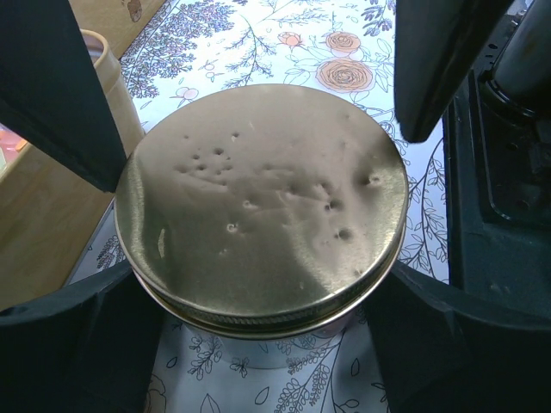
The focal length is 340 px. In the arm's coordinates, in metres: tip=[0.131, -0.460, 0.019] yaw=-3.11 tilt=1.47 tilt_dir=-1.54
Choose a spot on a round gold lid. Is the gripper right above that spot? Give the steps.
Round gold lid: at (261, 201)
Spot straight below the gripper: (265, 250)
Offset right in the picture ≈ -0.002 m
Offset up in the picture ≈ -0.018 m, after correcting for the viewing angle (in raw pixels, the point is above the landing spot)
Picture right, in the arm's axes = (cos(yaw), sin(yaw)) = (cos(-3.11), sin(-3.11)) = (-1.000, -0.032)
Picture up, in the arm's axes = (-sin(yaw), cos(yaw)) = (0.032, -1.000)
Move = offset right × picture right + offset up × picture up = -0.002 × (-1.000, -0.032) + (-0.018) × (0.032, -1.000) = (0.001, 0.018) m
Target = tip + move = (0.131, -0.460) + (0.001, 0.018) = (0.132, -0.442) m
Length of the move = √(0.001² + 0.018²) = 0.018 m
Lined up (within 0.02 m)? 0.018 < 0.02, so yes
